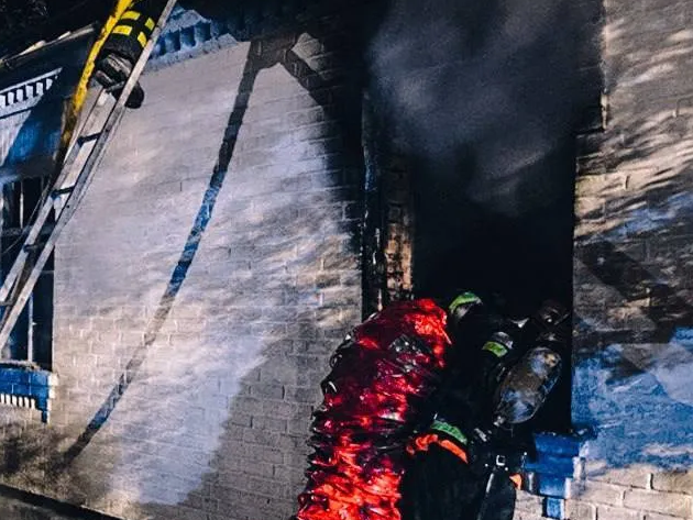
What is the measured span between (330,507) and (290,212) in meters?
2.17

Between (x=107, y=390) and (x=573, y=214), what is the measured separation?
4446mm

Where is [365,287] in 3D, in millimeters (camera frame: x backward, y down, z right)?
(-4921, 185, 120)

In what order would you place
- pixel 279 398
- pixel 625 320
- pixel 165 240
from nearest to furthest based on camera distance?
pixel 625 320, pixel 279 398, pixel 165 240

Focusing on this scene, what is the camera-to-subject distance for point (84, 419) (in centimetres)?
691

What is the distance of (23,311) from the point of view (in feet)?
26.8

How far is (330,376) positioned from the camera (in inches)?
167

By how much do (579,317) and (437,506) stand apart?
4.10 ft

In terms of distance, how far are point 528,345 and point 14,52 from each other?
679 centimetres

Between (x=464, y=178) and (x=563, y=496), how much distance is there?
217 cm

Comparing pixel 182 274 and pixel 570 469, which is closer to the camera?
pixel 570 469

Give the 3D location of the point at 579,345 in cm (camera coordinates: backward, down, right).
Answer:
(-405, 46, 122)

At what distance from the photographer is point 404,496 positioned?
4115 millimetres

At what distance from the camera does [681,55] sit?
152 inches

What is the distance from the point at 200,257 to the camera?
599 cm

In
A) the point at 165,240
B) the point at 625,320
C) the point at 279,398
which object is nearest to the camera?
the point at 625,320

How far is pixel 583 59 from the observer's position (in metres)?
4.22

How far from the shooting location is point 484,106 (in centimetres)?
494

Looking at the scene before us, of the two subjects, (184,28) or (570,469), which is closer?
(570,469)

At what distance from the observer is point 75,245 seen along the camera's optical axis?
7207 mm

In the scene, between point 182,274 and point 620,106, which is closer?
point 620,106

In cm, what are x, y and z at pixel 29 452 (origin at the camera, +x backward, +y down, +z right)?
(-746, 196, -323)

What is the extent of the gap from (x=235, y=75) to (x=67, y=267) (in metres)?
2.73
